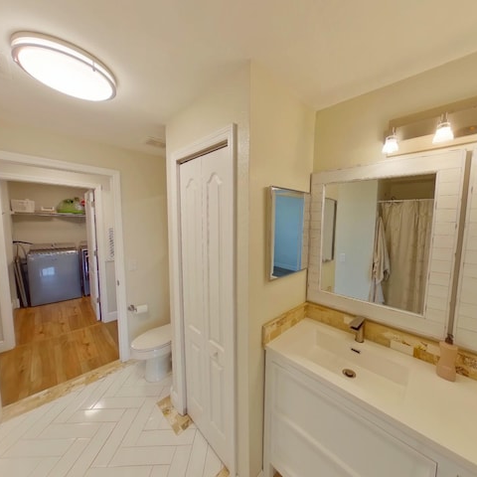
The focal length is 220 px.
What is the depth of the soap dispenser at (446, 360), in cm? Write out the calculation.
Edges: (449, 333), (445, 380)
Actual size ≈ 21.9 cm
Size in pixels = √((449 - 445)² + (380 - 333)²) = 47 px
Distance = focal length × actual size / size in pixels = 220 × 21.9 / 47 = 102.5 cm
